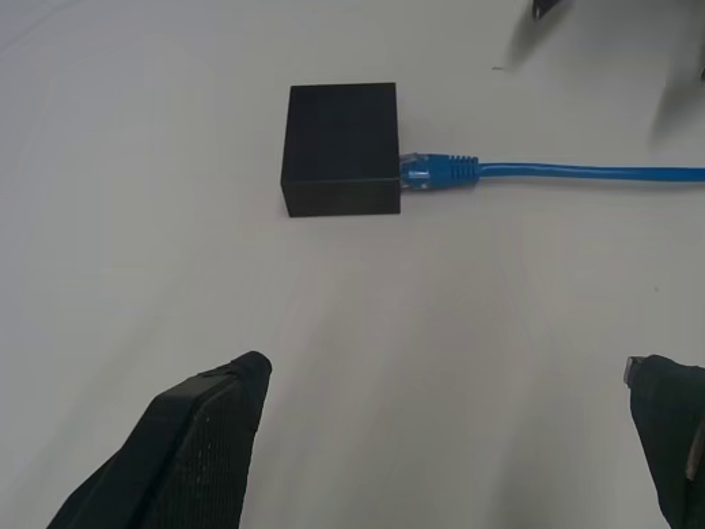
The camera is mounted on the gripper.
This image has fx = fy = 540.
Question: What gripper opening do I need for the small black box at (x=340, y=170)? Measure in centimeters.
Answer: 4.2

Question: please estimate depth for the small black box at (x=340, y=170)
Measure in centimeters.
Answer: 19.5

